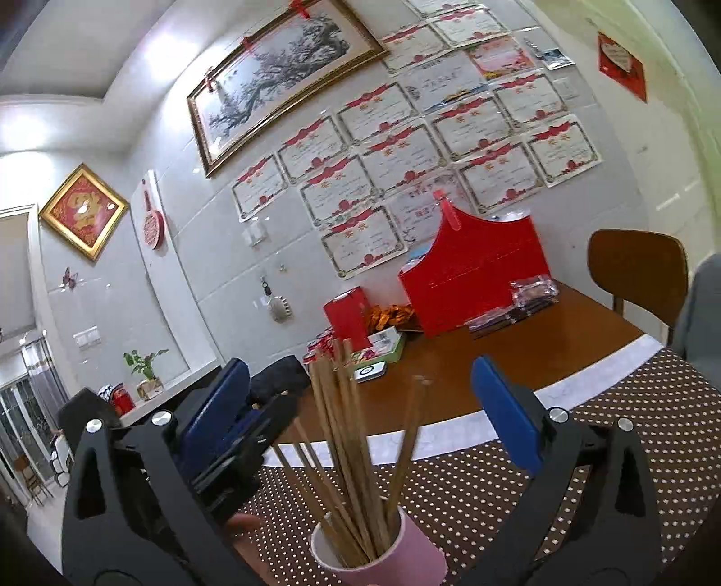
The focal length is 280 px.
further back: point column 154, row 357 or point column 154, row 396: Point column 154, row 357
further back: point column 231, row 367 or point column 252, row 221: Point column 252, row 221
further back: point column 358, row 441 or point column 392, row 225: Point column 392, row 225
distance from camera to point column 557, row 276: 31.6 in
